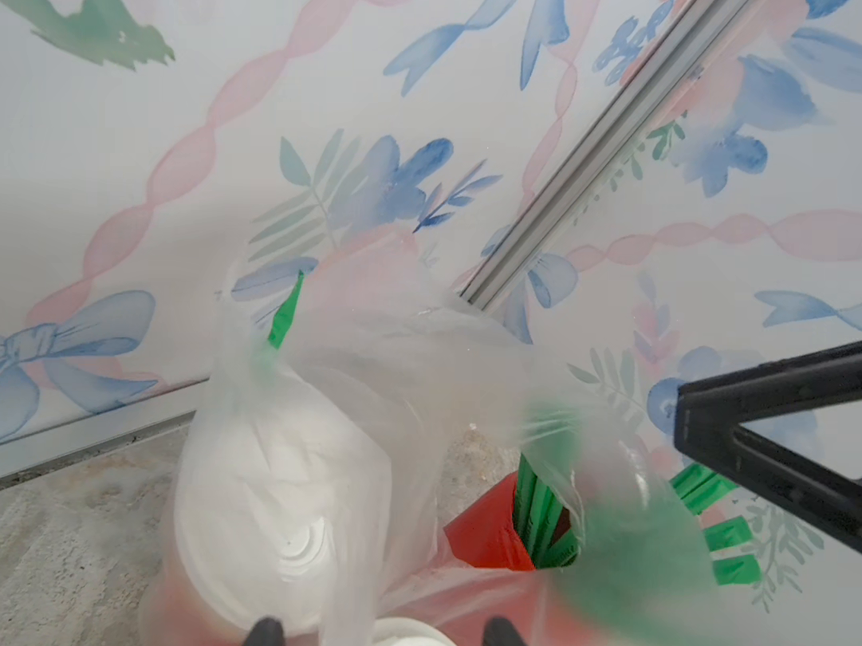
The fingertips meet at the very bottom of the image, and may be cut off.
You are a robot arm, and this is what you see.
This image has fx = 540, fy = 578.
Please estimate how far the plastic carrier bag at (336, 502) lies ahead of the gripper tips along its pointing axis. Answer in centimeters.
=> roughly 10.4cm
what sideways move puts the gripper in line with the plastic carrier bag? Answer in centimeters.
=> left by 2.2cm
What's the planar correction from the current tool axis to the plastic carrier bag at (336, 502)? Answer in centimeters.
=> left by 2.2cm / down by 6.8cm
